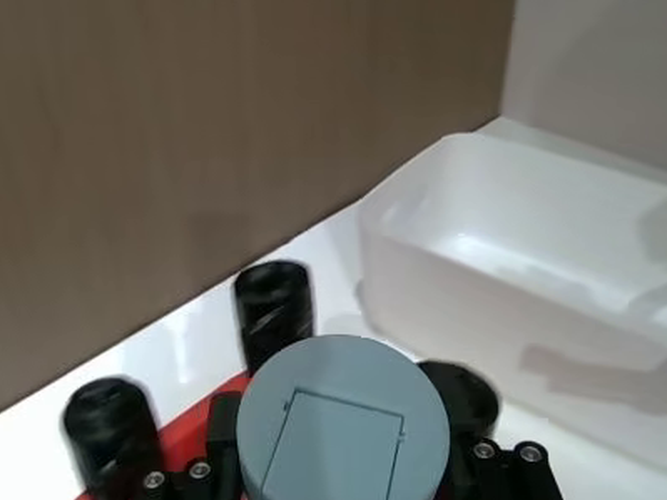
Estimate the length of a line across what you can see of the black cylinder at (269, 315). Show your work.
Physical size ≈ 4.5 cm
Opposite edges: (237, 321), (313, 309)
Size in pixels = sqrt((313 - 237)^2 + (321 - 309)^2) = 77 px
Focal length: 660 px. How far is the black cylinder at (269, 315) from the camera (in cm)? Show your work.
Distance = focal length * physical size / size in pixels = 660 * 4.5 / 77 = 38.6 cm
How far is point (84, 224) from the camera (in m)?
0.506
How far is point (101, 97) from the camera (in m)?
0.476
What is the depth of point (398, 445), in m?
0.158
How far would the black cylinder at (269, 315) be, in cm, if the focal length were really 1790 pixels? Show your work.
Distance = focal length * physical size / size in pixels = 1790 * 4.5 / 77 = 104.6 cm
